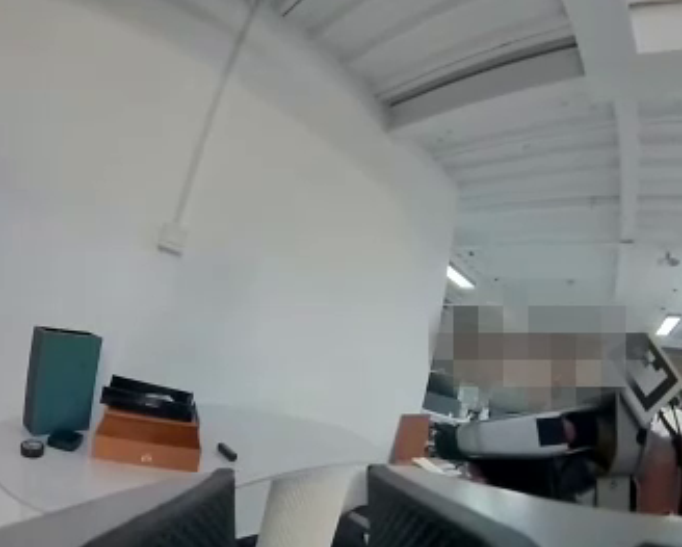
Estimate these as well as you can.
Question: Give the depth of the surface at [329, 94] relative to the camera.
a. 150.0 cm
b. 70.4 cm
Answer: a

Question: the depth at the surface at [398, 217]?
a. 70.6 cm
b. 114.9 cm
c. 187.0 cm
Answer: c

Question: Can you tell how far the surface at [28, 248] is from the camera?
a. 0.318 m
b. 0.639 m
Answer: b

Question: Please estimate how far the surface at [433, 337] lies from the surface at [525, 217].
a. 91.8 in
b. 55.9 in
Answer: b

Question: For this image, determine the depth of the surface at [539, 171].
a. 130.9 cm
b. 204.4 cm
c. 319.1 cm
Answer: b

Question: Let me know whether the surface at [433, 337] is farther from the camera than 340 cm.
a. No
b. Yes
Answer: a

